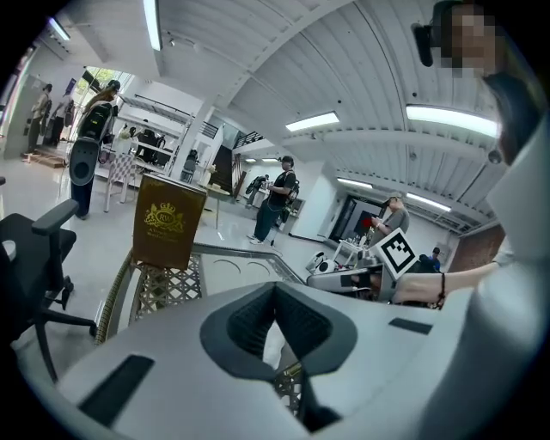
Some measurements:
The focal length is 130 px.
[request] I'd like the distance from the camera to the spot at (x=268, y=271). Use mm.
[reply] 419 mm, roughly.
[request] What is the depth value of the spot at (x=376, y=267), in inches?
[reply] 6.4 in, roughly.
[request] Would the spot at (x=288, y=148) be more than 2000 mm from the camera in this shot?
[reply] yes
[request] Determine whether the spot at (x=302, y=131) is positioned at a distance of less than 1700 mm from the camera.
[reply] no
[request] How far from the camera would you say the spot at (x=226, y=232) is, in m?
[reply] Depth: 2.369 m.
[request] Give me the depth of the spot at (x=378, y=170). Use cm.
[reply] 285.2 cm, roughly.
